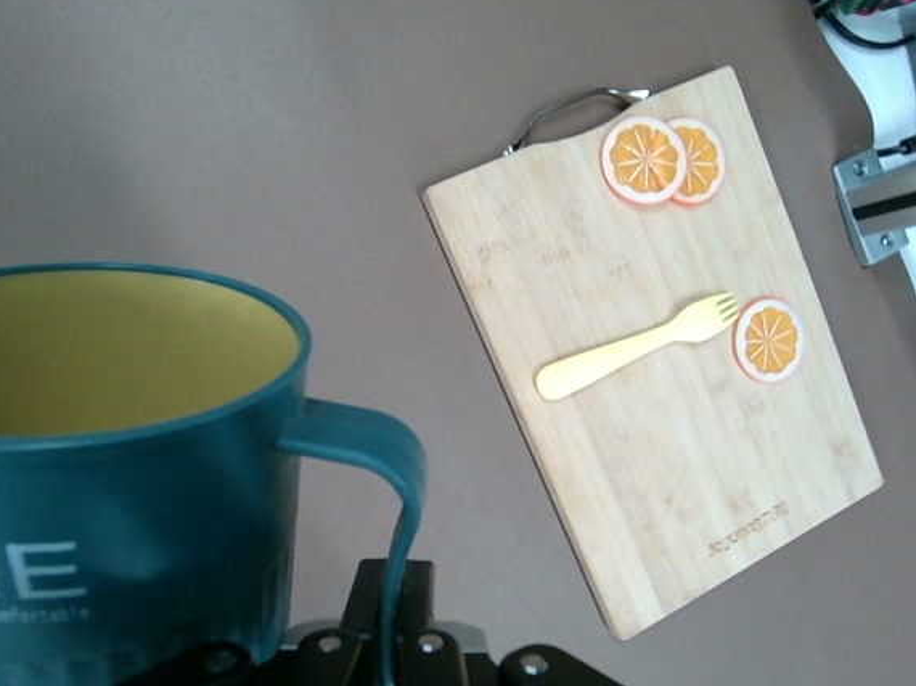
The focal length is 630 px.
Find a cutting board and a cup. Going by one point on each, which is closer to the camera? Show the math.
Cutting board: pixel (683, 468), depth ≈ 42.7 cm
Cup: pixel (49, 543), depth ≈ 9.1 cm
Depths: 9.1 < 42.7
Closer to the camera: cup
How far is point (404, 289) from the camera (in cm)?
39.8
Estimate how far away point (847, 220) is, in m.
0.46
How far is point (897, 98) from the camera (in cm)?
48.4
